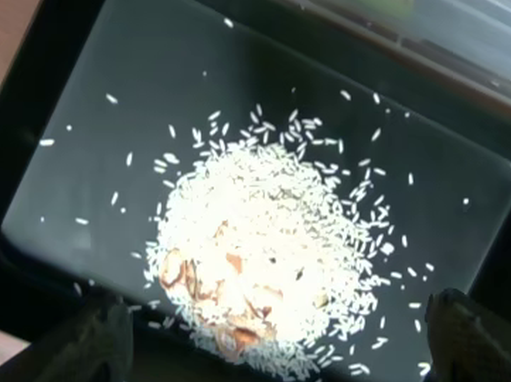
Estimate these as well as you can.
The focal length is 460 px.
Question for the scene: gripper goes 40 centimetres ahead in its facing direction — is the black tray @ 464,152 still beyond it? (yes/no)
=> No.
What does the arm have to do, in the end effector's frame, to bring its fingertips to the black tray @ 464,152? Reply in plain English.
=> In the end effector's own frame, reaching the black tray @ 464,152 takes a move of 10.5 centimetres to the right, 3.9 centimetres down and 15.8 centimetres forward.
